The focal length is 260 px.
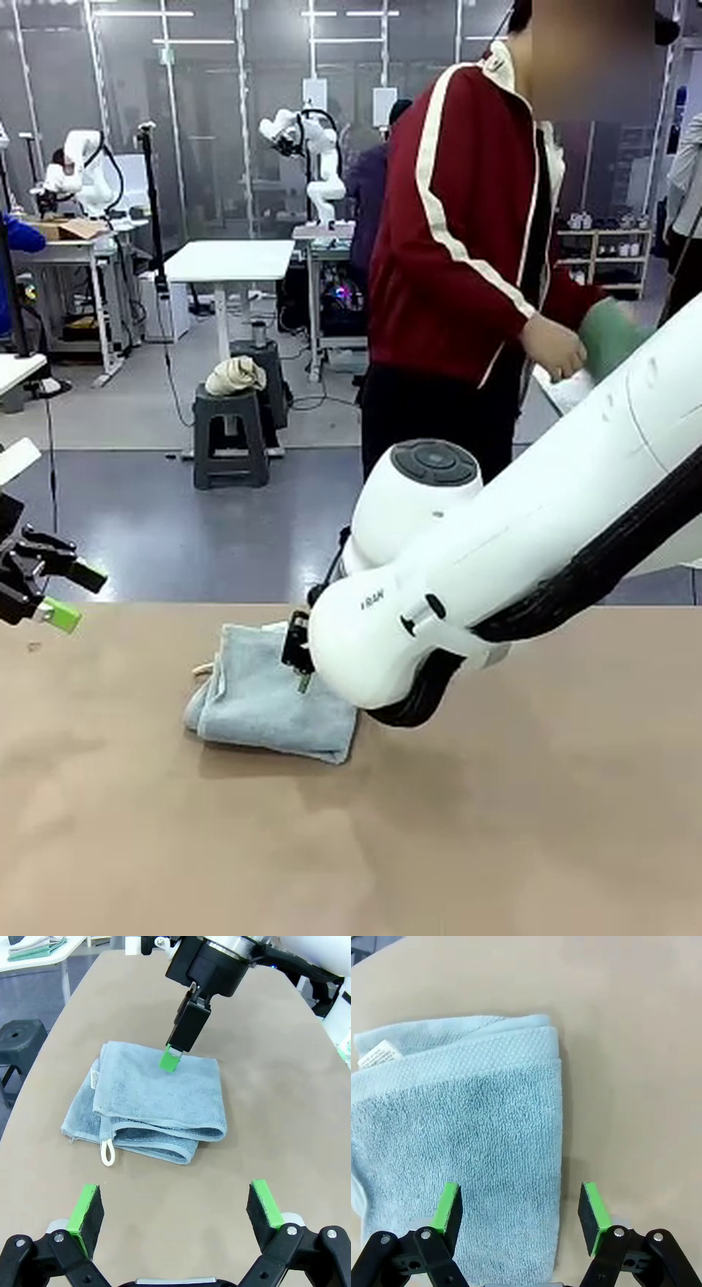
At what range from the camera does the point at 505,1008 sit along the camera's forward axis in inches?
6.56

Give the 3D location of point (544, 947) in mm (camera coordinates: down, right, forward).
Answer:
(-113, 13, 157)

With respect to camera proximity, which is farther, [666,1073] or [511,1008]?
[511,1008]

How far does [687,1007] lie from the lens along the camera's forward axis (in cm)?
13.8

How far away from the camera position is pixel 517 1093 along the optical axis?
5.54 inches

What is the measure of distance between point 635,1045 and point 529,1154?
9.1cm

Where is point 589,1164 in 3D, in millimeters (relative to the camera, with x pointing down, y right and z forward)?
(33, 39, 161)

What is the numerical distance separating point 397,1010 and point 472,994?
0.069 m

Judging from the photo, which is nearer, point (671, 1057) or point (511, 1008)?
point (671, 1057)

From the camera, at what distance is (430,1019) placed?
0.595 ft

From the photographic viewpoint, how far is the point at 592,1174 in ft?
0.526

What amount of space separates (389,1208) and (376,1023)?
6.06 inches

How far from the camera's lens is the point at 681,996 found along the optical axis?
0.453ft

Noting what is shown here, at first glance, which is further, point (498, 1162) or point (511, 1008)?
point (511, 1008)

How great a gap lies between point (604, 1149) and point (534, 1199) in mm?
52

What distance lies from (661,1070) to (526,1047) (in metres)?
0.083

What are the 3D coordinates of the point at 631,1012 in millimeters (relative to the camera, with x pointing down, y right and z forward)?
(-61, 66, 147)

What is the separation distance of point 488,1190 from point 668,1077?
0.417ft

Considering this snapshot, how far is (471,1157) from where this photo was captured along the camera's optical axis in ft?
0.477

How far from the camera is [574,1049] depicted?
0.518 ft

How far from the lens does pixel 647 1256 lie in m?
0.085
